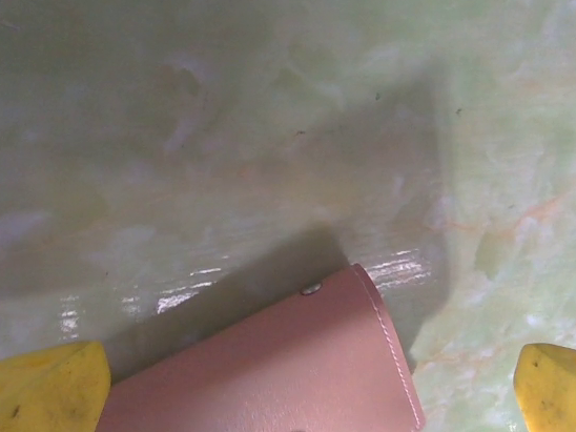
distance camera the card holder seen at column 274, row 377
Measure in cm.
11.2
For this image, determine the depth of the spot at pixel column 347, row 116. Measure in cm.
11.6
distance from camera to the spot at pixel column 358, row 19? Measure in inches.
4.2
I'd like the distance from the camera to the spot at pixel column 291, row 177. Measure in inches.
4.6
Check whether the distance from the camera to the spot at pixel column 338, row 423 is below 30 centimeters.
Yep
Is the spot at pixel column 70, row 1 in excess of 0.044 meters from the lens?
Yep
